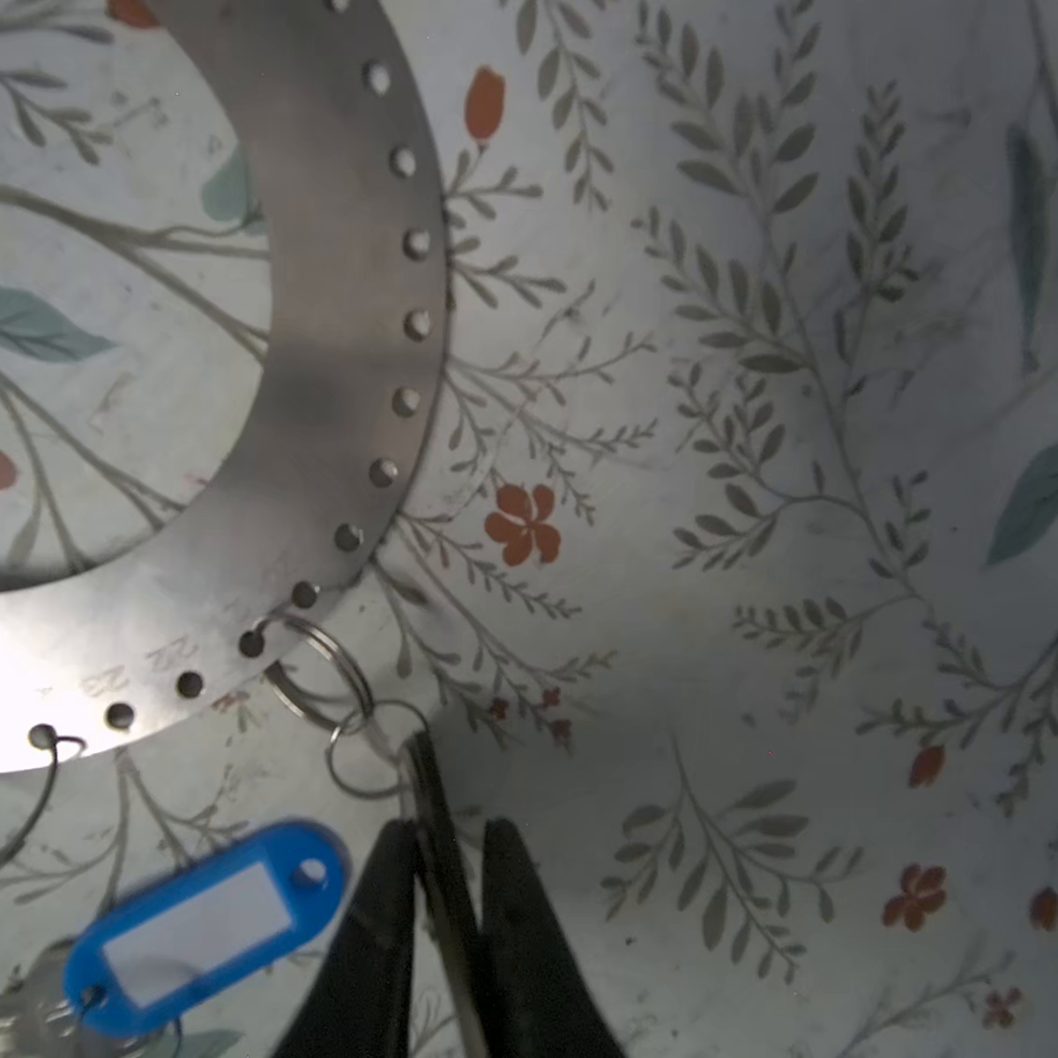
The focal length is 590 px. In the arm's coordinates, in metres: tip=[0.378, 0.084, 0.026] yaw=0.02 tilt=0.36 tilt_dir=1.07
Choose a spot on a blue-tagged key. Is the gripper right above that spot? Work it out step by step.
Blue-tagged key: at (175, 945)
Going straight down, the gripper lands at: (433, 802)
Error right in the picture: about -0.045 m
Error up in the picture: about -0.023 m
Picture right, in the arm's axes = (cos(yaw), sin(yaw)) = (cos(0.02), sin(0.02)) = (1.000, 0.020)
Picture up, in the arm's axes = (-sin(yaw), cos(yaw)) = (-0.020, 1.000)
Move = error right * picture right + error up * picture up = -0.045 * (1.000, 0.020) + (-0.023) * (-0.020, 1.000) = (-0.045, -0.024) m
Target = tip + move = (0.378, 0.084) + (-0.045, -0.024) = (0.333, 0.060) m
Length of the move = sqrt((-0.045)^2 + (-0.024)^2) = 0.051 m
Lined up (within 0.02 m)? 0.051 >= 0.02, so no
